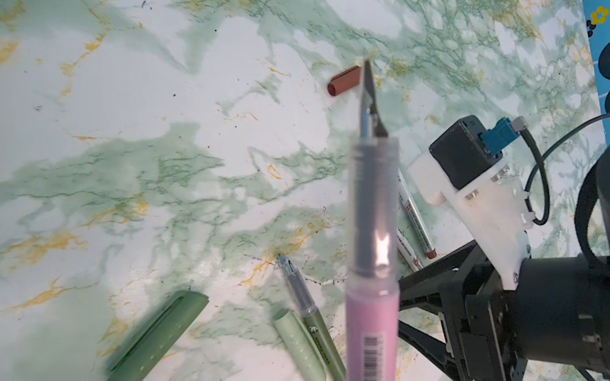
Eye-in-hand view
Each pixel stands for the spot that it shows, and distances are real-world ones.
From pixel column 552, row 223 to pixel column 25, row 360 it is 52.6 centimeters.
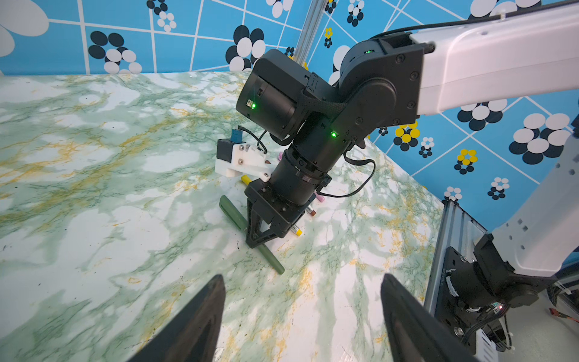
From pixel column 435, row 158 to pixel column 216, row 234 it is 65.6 centimeters.
